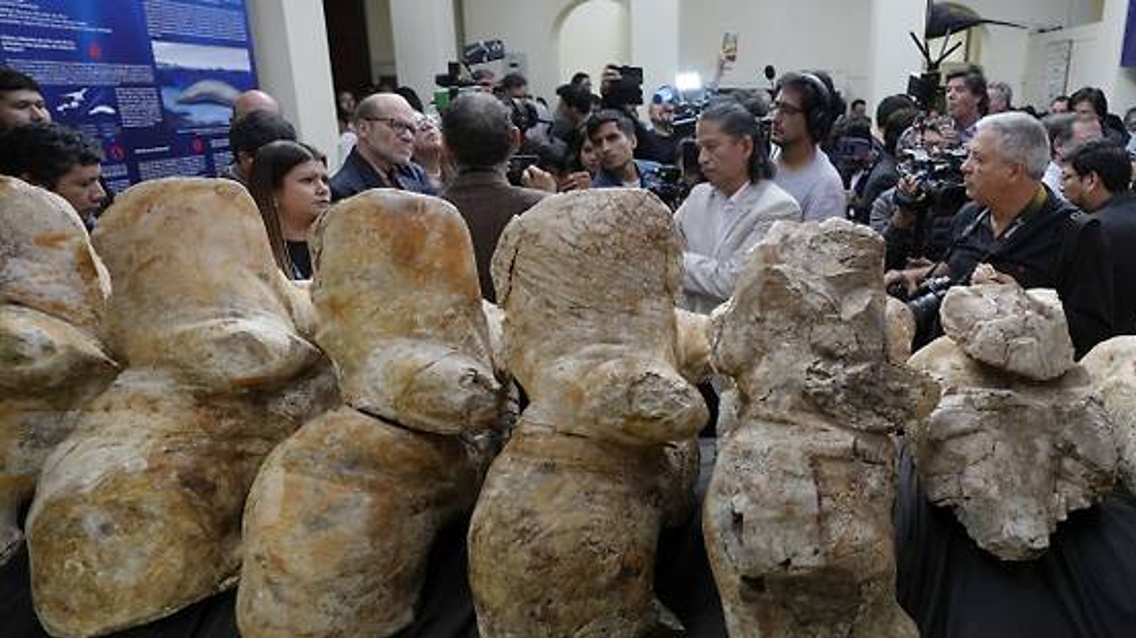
Pick the nearer of the large fossil bone @ (x=373, y=444) and the man holding camera @ (x=1024, y=232). Tell me briefly.
Answer: The large fossil bone is the nearer one.
the man holding camera @ (x=1024, y=232) broader than 1 metre
Answer: Nope.
If I drew a straight line from the man in dark suit @ (x=486, y=174) to the large fossil bone @ (x=373, y=444), how long would it be? Give it in metres. A rough figure will do. Tell me briefly.
Answer: About 1.3 metres, straight-line.
Can you estimate how far the black jacket @ (x=1044, y=260) is from the man holding camera @ (x=1024, y=232)? Give it in metres. A rough figure will do. Tell me briefly.
Answer: It's about 0.1 metres.
